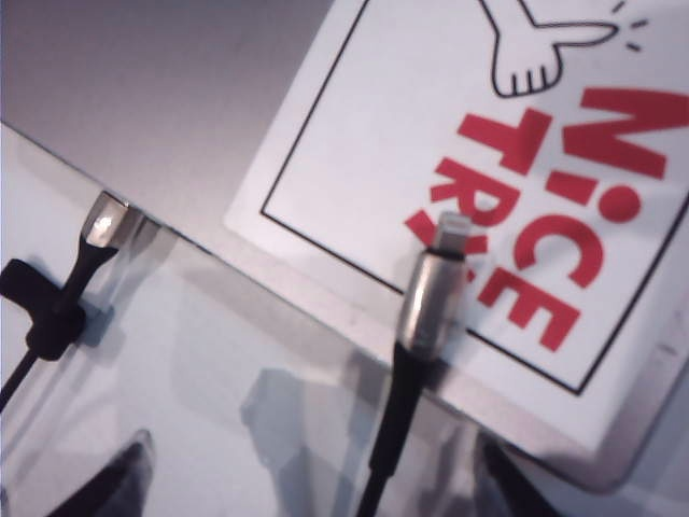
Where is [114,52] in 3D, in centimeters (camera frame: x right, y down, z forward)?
(-7.0, -6.0, 14.3)

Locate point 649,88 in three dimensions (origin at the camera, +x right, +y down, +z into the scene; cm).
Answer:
(5.2, -3.0, 8.7)

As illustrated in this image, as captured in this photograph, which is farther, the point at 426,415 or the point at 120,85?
the point at 120,85

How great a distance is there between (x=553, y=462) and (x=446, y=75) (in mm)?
76

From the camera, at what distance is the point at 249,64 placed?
12.3 cm

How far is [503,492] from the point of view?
80 millimetres

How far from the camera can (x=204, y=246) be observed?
0.119 metres

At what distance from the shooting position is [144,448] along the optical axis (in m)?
0.141

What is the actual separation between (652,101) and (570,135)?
0.014 m

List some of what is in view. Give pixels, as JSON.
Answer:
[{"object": "charging cable", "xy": [435, 292]}]

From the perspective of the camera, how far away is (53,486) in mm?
152

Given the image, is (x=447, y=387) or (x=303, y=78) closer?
(x=447, y=387)

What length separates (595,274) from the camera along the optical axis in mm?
85

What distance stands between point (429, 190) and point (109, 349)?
0.114 m

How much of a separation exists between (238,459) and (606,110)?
0.383 feet

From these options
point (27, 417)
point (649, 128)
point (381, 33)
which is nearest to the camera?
point (649, 128)

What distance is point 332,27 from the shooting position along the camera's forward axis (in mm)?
115

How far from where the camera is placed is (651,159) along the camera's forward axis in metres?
0.085
